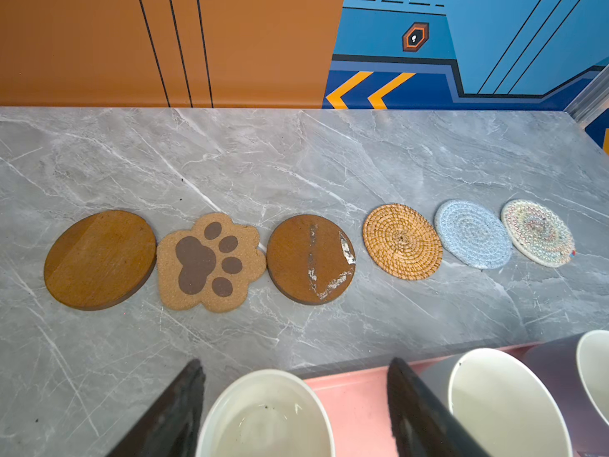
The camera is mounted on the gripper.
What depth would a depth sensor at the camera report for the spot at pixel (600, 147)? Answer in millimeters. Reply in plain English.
The z-distance from the camera to the spot at pixel (600, 147) is 621 mm.
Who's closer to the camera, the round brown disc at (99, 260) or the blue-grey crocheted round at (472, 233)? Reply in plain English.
Looking at the round brown disc at (99, 260) and the blue-grey crocheted round at (472, 233), what sits nearer the lens is the round brown disc.
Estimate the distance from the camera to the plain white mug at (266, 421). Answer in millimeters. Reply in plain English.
The depth at the plain white mug at (266, 421) is 263 mm.
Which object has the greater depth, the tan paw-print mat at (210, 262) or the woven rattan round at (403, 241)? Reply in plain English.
Measured from the camera, the farther of the tan paw-print mat at (210, 262) and the woven rattan round at (403, 241) is the woven rattan round.
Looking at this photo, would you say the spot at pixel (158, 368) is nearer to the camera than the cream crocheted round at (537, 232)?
Yes
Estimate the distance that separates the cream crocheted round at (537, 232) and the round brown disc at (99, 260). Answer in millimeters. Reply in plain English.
Straight-line distance, the cream crocheted round at (537, 232) to the round brown disc at (99, 260): 577 mm.
